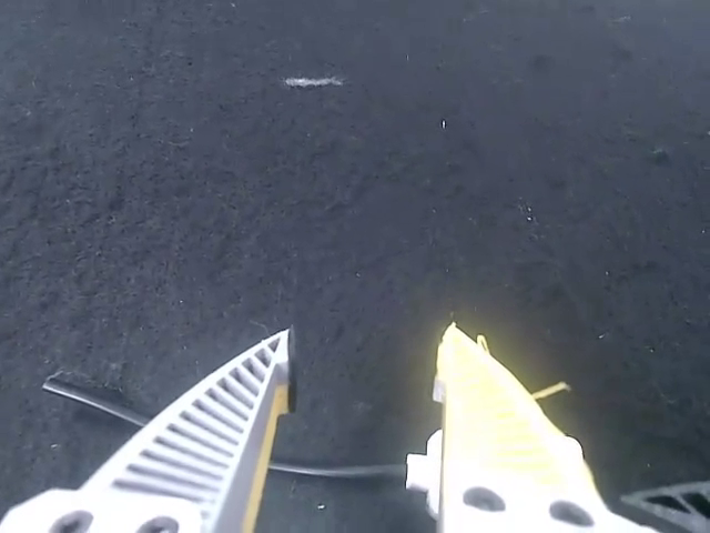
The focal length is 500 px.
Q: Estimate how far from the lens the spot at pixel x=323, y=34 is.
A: roughly 30.2 cm
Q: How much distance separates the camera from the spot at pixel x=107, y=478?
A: roughly 8.0 cm
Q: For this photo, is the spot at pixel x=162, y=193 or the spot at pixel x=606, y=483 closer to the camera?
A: the spot at pixel x=606, y=483
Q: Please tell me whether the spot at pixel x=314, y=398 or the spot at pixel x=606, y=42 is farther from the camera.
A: the spot at pixel x=606, y=42
